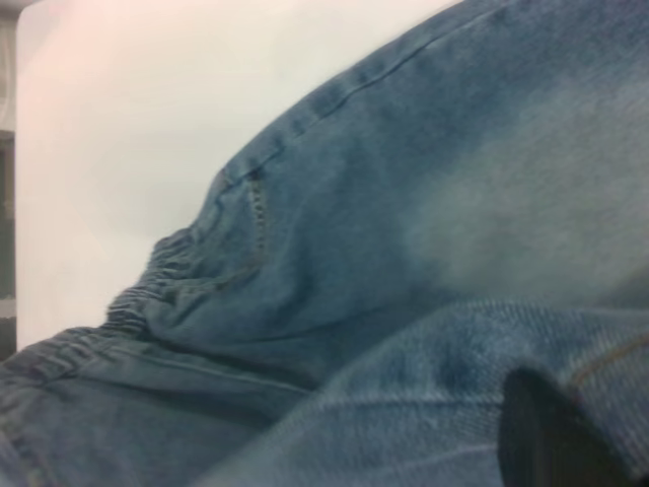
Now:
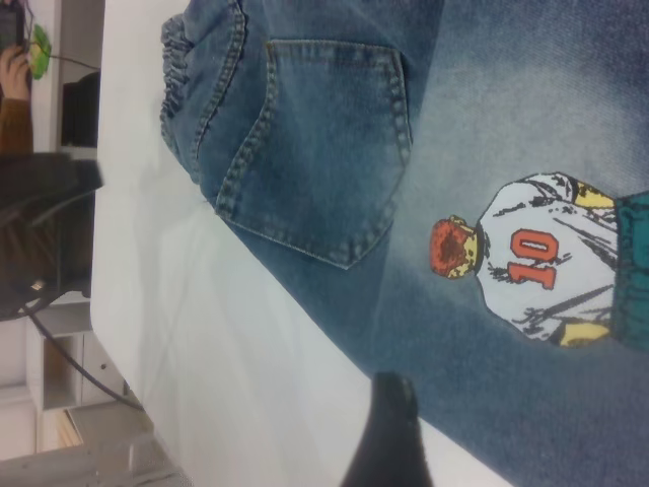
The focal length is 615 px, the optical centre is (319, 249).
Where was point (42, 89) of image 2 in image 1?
out of view
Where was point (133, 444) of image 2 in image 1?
out of view
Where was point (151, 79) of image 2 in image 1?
[79, 224]
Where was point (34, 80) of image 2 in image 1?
out of view
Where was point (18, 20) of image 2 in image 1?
out of view
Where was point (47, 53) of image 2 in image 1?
out of view
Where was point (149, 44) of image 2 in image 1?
[73, 193]
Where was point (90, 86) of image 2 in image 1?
out of view
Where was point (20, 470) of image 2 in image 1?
out of view
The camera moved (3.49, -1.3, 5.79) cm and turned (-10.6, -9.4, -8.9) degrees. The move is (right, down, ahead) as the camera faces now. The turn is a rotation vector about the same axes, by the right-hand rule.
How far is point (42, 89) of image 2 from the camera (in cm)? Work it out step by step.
Match in image 1: out of view, so can't triangulate
Depth by eye ≈ 156.8 cm
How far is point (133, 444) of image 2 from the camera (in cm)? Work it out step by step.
Match in image 1: out of view, so can't triangulate
Depth by eye ≈ 164.8 cm
